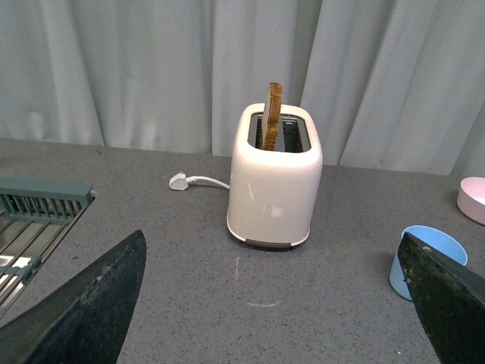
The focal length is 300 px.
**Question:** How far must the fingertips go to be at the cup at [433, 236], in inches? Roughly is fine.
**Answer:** 16 in

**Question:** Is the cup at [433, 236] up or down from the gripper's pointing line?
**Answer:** down

